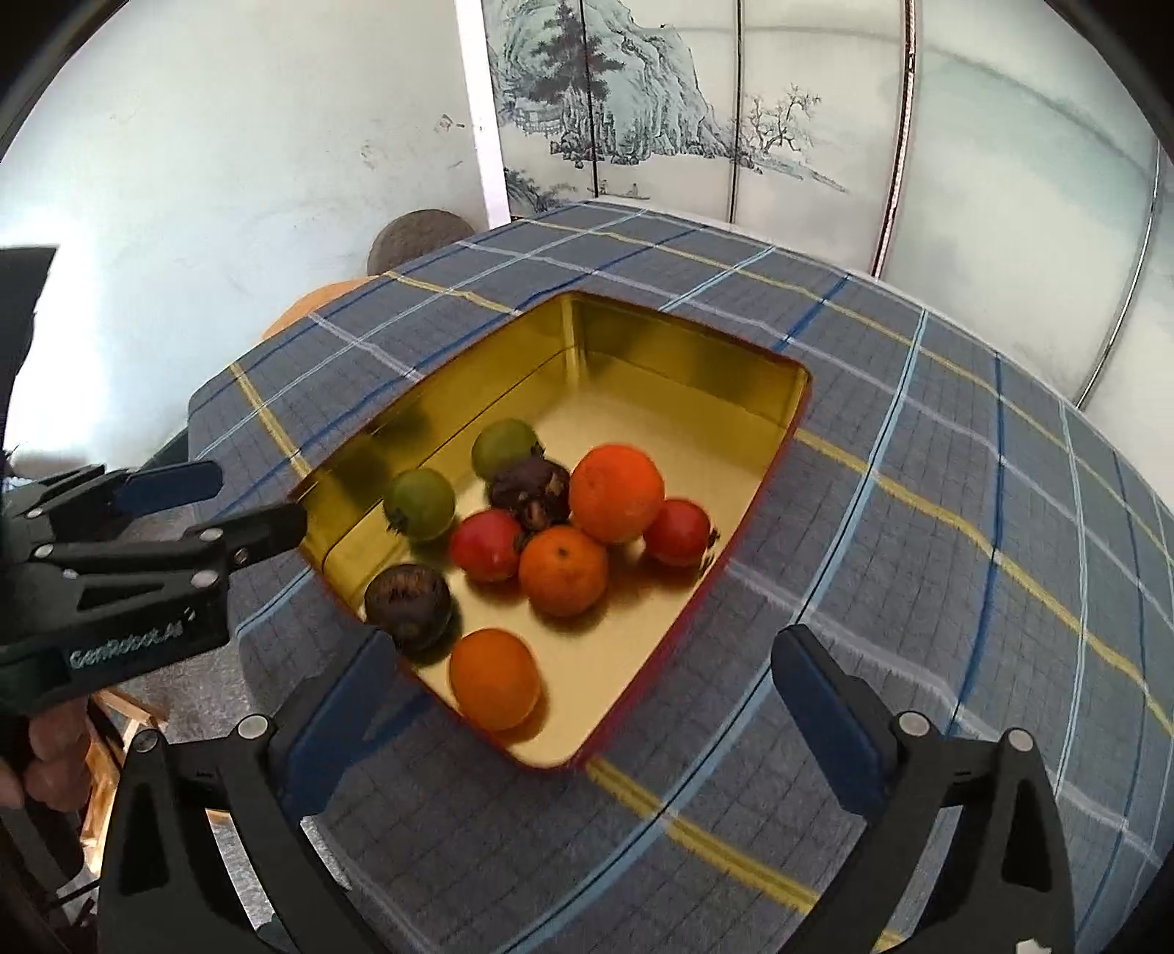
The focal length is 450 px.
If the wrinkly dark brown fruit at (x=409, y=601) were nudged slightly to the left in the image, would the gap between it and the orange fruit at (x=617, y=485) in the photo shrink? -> no
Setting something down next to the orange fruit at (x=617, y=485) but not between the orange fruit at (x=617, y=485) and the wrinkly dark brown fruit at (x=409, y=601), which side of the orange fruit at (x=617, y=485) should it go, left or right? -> right
